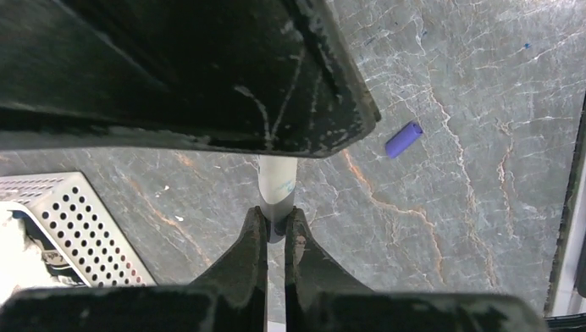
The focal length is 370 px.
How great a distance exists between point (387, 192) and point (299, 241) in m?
0.235

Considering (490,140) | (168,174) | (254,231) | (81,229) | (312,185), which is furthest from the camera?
(81,229)

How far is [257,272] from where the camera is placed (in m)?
0.082

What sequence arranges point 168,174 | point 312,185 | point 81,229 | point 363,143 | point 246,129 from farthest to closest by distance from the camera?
point 81,229
point 168,174
point 312,185
point 363,143
point 246,129

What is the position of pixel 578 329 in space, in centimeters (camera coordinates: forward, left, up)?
(28.6, -22.1, -12.7)

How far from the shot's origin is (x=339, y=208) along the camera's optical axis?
35.1 cm

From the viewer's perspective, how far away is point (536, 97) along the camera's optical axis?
242mm

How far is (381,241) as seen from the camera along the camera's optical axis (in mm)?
358

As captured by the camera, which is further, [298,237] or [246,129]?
[298,237]

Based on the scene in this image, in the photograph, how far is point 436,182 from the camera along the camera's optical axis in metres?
0.302

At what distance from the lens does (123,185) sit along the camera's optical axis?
44.2 centimetres

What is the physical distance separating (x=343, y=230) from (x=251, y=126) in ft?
1.049

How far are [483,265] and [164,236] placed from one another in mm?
371

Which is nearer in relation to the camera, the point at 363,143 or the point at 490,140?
the point at 490,140

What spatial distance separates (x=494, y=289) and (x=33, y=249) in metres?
0.540

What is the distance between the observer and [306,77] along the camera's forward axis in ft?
0.187

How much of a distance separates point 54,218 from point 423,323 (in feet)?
1.571

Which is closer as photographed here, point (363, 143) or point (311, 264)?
point (311, 264)

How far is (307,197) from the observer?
0.357m

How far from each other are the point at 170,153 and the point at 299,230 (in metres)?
0.303

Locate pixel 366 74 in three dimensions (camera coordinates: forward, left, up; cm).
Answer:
(26.9, -5.3, 6.7)

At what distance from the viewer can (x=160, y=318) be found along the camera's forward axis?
32mm

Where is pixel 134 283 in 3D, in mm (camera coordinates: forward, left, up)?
(512, 226, -167)
